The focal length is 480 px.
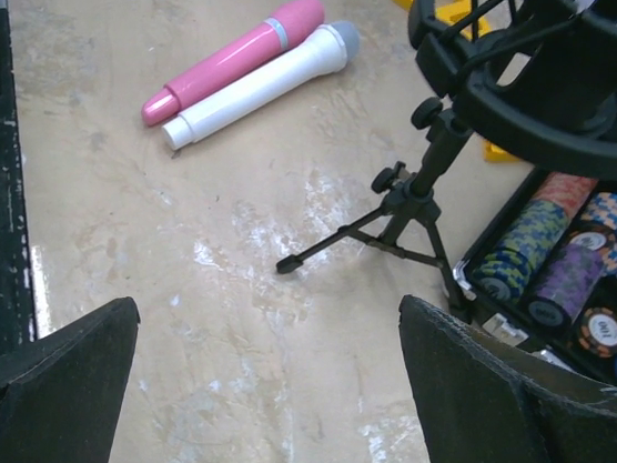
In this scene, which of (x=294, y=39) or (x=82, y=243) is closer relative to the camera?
(x=82, y=243)

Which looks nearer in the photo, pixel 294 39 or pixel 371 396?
pixel 371 396

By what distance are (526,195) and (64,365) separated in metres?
0.448

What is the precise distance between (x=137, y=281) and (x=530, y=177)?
0.369 metres

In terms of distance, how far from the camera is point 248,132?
0.482 m

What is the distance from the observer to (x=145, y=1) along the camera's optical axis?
1.827ft

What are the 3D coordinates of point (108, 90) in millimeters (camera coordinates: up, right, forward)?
(145, -206, 483)

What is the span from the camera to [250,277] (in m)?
0.406

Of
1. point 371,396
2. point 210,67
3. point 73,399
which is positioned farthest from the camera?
point 210,67

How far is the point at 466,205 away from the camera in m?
0.479

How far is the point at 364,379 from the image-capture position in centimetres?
37.9

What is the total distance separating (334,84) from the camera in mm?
533

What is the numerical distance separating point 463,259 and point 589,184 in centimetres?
15.5

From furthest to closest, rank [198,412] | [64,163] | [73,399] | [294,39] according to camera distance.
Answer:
[294,39]
[64,163]
[198,412]
[73,399]

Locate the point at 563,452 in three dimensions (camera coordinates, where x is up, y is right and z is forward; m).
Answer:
(-0.031, 0.035, 0.068)

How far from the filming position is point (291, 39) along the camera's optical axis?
510 mm

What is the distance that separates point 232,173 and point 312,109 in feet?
0.390

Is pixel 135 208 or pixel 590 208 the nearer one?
pixel 135 208

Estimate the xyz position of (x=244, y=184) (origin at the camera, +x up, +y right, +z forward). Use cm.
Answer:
(4.3, -6.1, 45.1)

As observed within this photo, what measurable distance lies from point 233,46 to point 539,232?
1.104 ft

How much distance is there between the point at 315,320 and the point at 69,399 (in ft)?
1.018

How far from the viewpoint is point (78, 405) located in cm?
9.8

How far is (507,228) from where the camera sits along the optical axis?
17.16 inches
